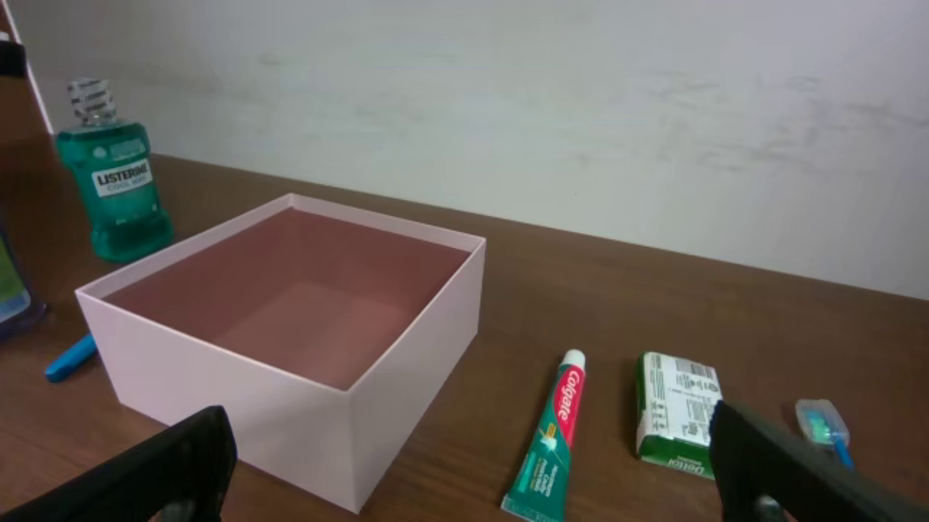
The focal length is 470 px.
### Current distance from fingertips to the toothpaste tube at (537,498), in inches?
7.9 inches

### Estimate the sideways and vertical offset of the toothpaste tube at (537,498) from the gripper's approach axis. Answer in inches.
right by 1.7 inches, down by 6.3 inches

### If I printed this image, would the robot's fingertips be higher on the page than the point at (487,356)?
no

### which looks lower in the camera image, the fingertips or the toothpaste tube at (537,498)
the toothpaste tube at (537,498)

